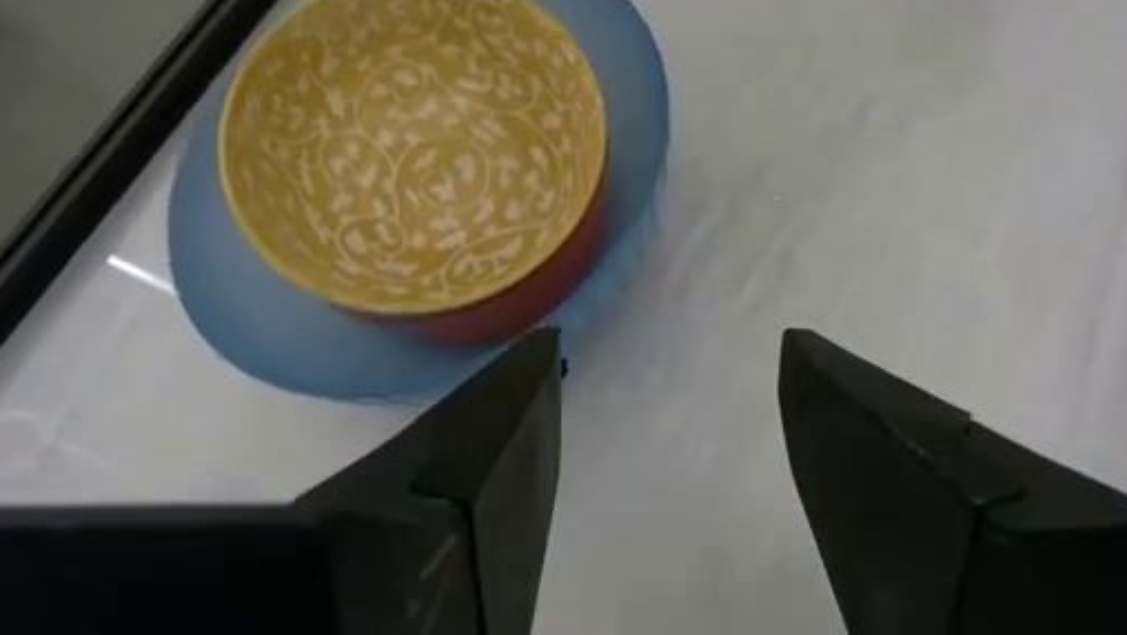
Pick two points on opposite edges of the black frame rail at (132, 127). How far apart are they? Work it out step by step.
True span ≈ 2.6 cm
Edge pixels: (114, 112), (157, 147)
Span in pixels = √((157 - 114)² + (147 - 112)²) = 55 px
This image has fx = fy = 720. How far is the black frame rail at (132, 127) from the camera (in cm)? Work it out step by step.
Depth = focal length × true span / span in pixels = 720 × 2.6 / 55 = 34.0 cm
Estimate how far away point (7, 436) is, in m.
0.297
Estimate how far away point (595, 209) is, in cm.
20.8
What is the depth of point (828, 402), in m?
0.087
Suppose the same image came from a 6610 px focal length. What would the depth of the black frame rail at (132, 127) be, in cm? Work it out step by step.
Depth = focal length × true span / span in pixels = 6610 × 2.6 / 55 = 312.5 cm
